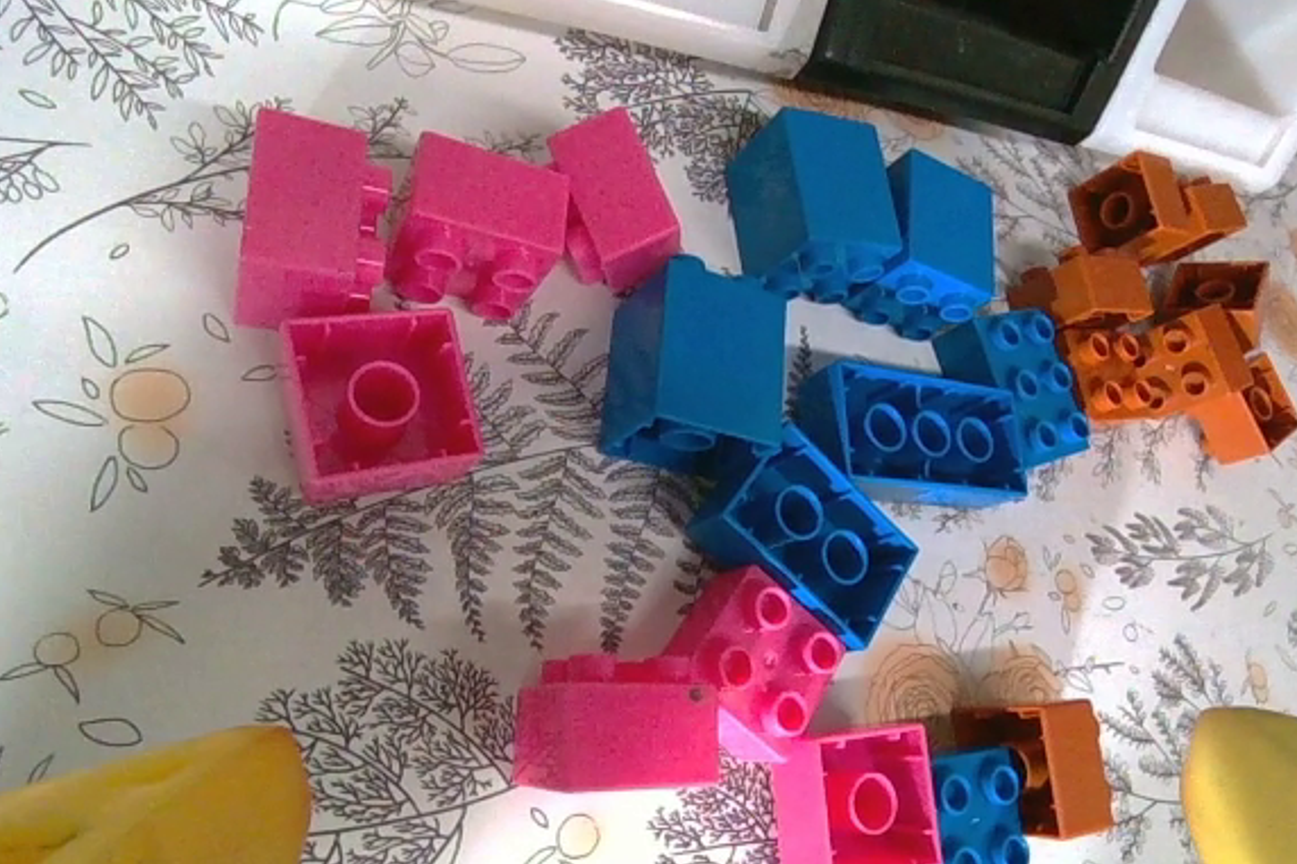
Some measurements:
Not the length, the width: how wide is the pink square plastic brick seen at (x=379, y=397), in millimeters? 32 millimetres.
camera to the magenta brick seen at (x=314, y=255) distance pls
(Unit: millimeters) 159 millimetres.
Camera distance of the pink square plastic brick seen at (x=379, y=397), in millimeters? 172 millimetres.
